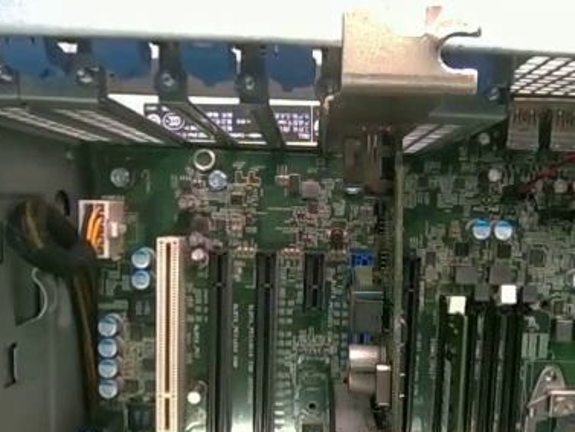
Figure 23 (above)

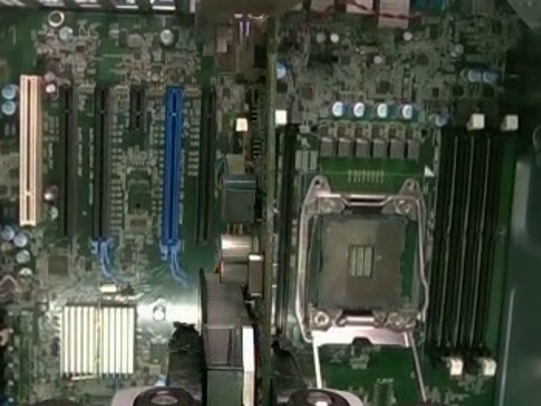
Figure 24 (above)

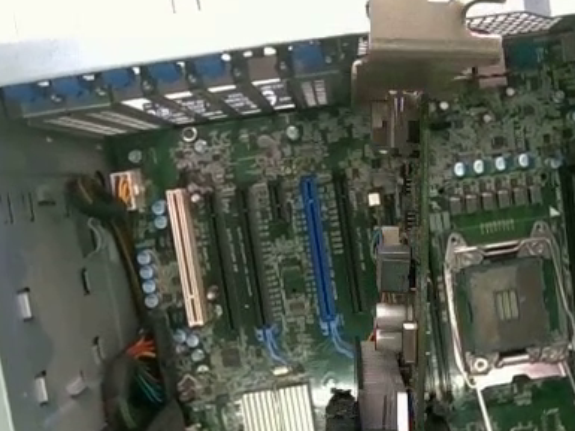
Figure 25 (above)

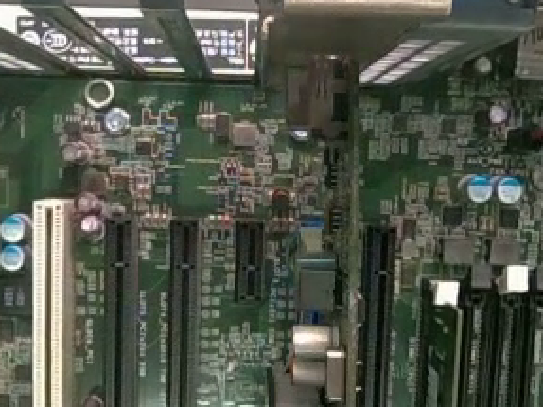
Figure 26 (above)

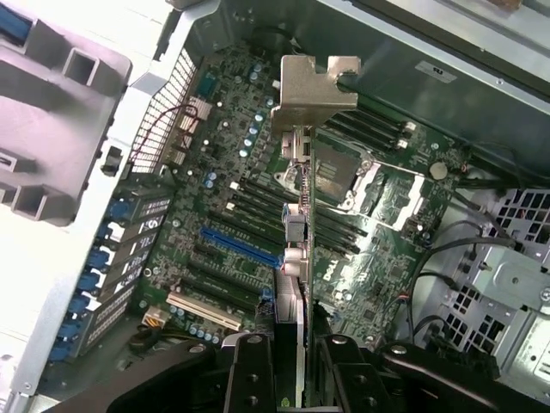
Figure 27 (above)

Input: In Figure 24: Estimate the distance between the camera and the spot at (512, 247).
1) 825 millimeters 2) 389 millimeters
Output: 2)
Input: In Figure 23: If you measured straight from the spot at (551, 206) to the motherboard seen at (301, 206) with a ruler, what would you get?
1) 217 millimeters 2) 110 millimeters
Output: 2)
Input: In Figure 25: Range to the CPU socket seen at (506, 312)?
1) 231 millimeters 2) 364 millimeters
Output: 2)
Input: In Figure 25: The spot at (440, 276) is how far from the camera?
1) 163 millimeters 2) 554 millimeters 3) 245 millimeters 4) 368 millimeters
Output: 4)
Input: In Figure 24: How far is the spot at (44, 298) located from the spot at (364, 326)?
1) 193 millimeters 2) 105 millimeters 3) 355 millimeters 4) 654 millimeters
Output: 1)
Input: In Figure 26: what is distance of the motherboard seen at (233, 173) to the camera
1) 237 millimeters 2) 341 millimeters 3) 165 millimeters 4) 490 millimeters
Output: 1)
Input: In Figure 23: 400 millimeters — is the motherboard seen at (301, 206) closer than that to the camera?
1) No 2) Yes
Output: 2)
